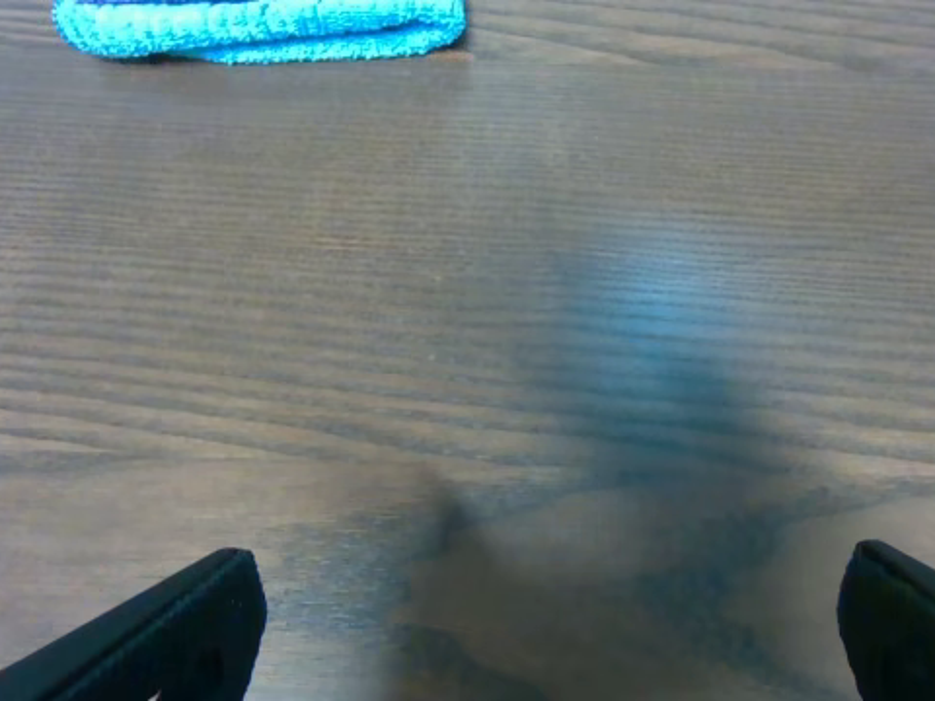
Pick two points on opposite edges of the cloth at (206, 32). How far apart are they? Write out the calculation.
Real span ≈ 15.9 cm
Opposite edges: (61, 32), (462, 32)
Span in the image = 462 - 61 = 401 px
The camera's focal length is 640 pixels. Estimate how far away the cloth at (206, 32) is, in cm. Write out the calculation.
Distance = focal length * real span / span in the image = 640 * 15.9 / 401 = 25.4 cm
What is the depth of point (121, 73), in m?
0.263
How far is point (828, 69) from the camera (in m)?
0.268
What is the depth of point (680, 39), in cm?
27.7
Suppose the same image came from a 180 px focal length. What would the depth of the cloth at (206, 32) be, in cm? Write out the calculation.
Distance = focal length * real span / span in the image = 180 * 15.9 / 401 = 7.1 cm
